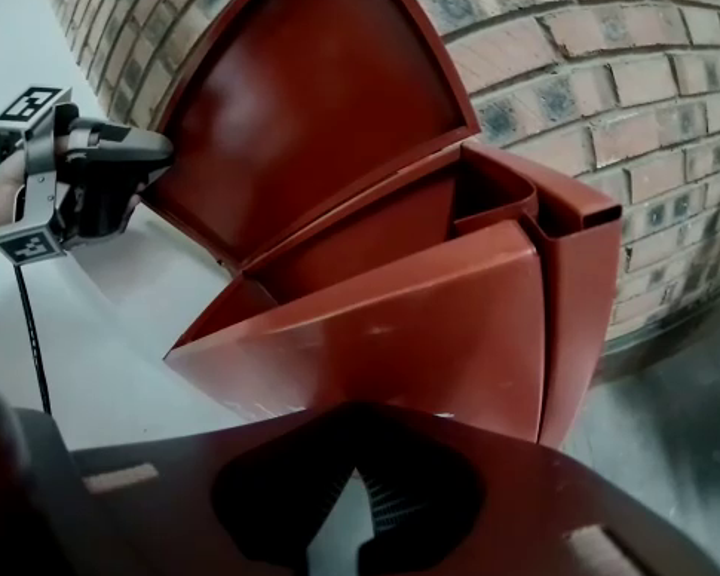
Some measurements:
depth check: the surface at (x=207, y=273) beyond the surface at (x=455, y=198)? yes
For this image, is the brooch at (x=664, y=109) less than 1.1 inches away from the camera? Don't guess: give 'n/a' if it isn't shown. n/a
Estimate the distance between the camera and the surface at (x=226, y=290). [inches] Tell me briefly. Looks like 11.3 inches.
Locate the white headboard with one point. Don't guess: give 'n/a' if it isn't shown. n/a
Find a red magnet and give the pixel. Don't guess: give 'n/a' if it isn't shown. n/a
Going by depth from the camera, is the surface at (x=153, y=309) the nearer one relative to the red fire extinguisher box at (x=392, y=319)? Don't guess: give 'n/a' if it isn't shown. no
